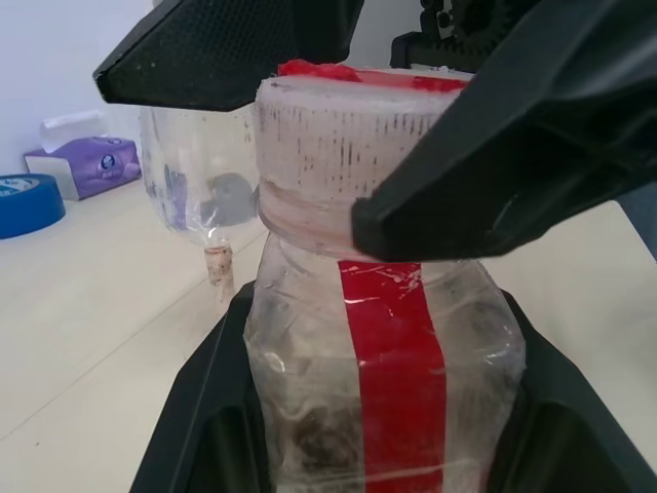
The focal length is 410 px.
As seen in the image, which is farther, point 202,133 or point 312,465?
point 202,133

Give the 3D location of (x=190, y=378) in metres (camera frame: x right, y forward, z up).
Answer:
(-0.022, 0.064, -0.021)

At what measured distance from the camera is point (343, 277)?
61 millimetres

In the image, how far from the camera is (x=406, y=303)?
0.197 feet

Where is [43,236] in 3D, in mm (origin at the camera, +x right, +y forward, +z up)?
(-336, 468, 11)

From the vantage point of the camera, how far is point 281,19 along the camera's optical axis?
3.57 inches

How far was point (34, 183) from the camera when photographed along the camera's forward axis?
1.682 ft

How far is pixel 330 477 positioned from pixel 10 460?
23.7cm

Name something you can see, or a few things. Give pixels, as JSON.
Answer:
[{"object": "wine glass", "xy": [196, 171]}]

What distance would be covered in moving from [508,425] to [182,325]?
0.289 meters

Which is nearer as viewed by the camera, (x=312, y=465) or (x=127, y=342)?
(x=312, y=465)

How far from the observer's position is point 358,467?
0.199 feet

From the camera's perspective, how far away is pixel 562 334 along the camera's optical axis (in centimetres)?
28.4

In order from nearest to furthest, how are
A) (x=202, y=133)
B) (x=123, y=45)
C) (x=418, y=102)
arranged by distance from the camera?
(x=418, y=102)
(x=123, y=45)
(x=202, y=133)

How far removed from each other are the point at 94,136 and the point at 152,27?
0.647 metres

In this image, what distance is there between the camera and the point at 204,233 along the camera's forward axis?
0.238m

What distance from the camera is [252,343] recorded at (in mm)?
64

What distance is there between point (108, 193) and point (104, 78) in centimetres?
60.1
